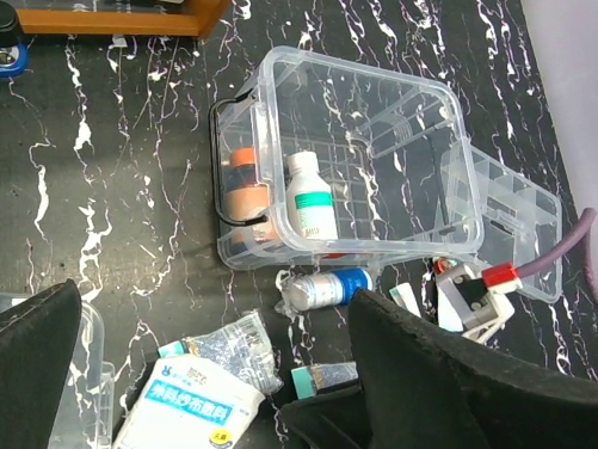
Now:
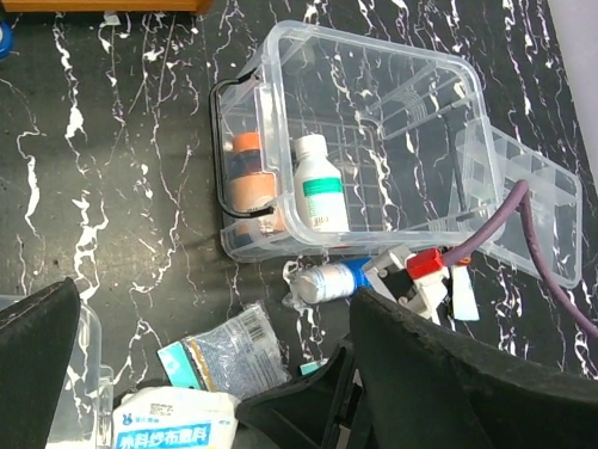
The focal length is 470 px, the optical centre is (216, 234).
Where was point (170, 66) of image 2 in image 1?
[172, 85]
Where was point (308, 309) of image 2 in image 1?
[299, 316]
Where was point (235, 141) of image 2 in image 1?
[232, 156]
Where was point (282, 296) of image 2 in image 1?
[274, 303]
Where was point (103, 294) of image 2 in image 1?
[105, 296]
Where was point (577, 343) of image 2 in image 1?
[558, 356]
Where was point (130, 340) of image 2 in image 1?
[130, 341]
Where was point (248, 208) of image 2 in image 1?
[244, 217]
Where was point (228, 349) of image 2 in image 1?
[225, 351]
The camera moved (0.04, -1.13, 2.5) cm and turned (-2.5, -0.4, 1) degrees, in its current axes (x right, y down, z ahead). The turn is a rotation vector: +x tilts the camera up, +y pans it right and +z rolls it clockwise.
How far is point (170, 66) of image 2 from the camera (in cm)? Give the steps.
Match in image 1: (172, 85)
Lens distortion: small
With the camera's turn undone = (172, 85) rotated by (2.5, 0.4, -1) degrees = (172, 63)
Parallax in y = 63 − 66 = -3 px, too small to triangulate
Depth ≈ 43.0 cm
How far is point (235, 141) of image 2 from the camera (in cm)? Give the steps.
Match in image 1: (232, 156)
Lens distortion: small
With the camera's turn undone = (232, 156) rotated by (2.5, 0.4, -1) degrees = (234, 134)
Parallax in y = 134 − 141 = -7 px, too small to triangulate
Depth ≈ 41.2 cm
